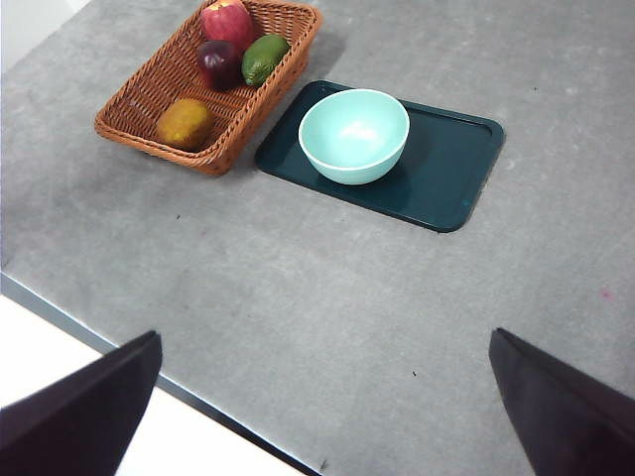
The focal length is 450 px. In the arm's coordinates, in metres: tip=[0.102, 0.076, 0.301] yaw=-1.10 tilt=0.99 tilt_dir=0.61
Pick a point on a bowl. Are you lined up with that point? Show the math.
Bowl: pixel (354, 136)
Going straight down, the gripper lands: below the image
Offset right in the image ≈ -0.019 m
Offset up in the image ≈ 0.354 m
Image right, in the arm's axes = (cos(yaw), sin(yaw)) = (cos(-1.10), sin(-1.10)) = (0.454, -0.891)
Image up, in the arm's axes = (-sin(yaw), cos(yaw)) = (0.891, 0.454)
Move = offset right × image right + offset up × image up = -0.019 × (0.454, -0.891) + 0.354 × (0.891, 0.454) = (0.307, 0.178) m
Goal = tip + move = (0.102, 0.076) + (0.307, 0.178) = (0.409, 0.254) m
Distance to move = √(0.307² + 0.178²) = 0.355 m
Lined up (within 0.02 m)? 0.355 ≥ 0.02, so no
